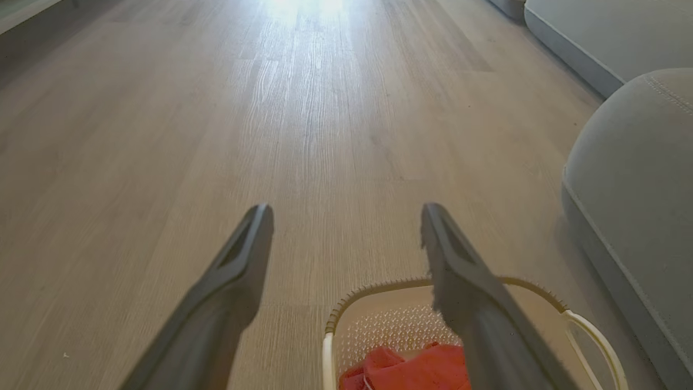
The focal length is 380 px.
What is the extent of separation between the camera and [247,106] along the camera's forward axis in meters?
1.015

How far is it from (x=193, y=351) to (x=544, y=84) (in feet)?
4.720

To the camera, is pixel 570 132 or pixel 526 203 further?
pixel 570 132

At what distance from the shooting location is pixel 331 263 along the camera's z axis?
660 millimetres

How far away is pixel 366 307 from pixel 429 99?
0.798 m

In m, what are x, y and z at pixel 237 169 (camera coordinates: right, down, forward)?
(-0.235, -0.055, 0.825)

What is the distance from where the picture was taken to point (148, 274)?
630mm

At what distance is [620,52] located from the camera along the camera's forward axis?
41.07 inches

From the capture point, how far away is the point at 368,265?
65.9 cm

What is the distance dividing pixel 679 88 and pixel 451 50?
1010mm

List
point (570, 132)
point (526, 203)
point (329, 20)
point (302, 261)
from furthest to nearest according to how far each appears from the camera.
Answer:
point (329, 20), point (570, 132), point (526, 203), point (302, 261)

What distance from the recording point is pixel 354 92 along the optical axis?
1.103 meters

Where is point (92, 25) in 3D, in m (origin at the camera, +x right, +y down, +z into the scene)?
(-0.953, -0.637, 1.383)

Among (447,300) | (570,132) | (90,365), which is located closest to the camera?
(447,300)

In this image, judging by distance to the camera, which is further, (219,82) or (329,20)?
(329,20)

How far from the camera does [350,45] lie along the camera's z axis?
1373 mm

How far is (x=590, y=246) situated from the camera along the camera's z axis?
24.65 inches

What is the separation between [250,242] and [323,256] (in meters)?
0.582

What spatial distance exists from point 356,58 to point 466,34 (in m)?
0.584

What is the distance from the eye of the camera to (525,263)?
68.9 cm

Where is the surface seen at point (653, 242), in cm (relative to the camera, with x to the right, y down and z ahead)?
(40.8, 6.4, 48.6)

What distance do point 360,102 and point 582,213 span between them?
2.108 feet
